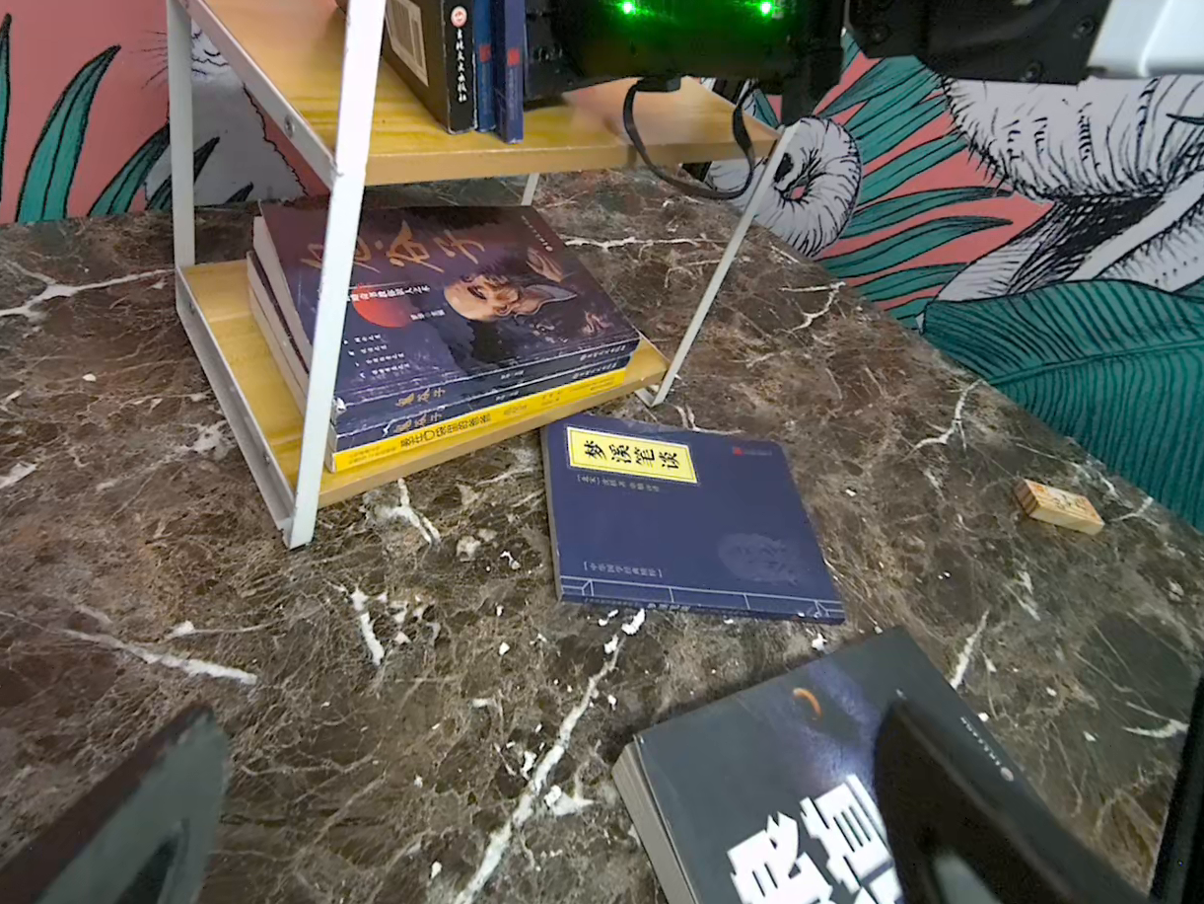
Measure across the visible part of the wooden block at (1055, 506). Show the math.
Physical size ≈ 7.2 cm
Edge pixels: (1016, 495), (1102, 520)
Apparent size = sqrt((1102 - 1016)^2 + (520 - 495)^2) = 90 px
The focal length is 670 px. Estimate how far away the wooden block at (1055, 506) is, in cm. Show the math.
Distance = focal length * physical size / apparent size = 670 * 7.2 / 90 = 53.6 cm
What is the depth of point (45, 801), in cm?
24.9
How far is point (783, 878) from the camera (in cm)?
28.1
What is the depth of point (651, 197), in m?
0.838
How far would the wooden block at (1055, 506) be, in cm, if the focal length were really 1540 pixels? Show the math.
Distance = focal length * physical size / apparent size = 1540 * 7.2 / 90 = 123.2 cm
